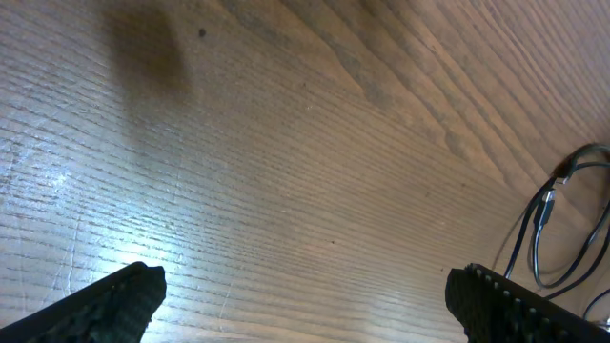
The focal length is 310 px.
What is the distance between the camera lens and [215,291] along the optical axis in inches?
7.54

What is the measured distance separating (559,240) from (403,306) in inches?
9.07

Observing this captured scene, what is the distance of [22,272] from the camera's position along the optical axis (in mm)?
144

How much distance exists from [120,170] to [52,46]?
5.6 centimetres

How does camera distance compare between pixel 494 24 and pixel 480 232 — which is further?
pixel 480 232

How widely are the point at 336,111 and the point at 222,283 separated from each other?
0.126 metres

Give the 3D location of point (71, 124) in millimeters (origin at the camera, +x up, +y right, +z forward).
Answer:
(21, -102, 132)

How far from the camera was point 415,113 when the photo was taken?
0.207m

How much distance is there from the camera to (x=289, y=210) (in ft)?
0.633

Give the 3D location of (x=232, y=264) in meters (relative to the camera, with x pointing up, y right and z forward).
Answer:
(-0.056, -0.046, 0.189)

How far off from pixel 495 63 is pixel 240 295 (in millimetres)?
240

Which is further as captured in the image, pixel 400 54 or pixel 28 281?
pixel 400 54

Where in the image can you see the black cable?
(539, 225)

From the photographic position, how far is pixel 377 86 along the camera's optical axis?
188mm

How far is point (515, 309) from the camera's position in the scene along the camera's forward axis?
71 millimetres

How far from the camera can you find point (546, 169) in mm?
297

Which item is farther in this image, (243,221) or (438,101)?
(438,101)

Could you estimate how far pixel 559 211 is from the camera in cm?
33.6
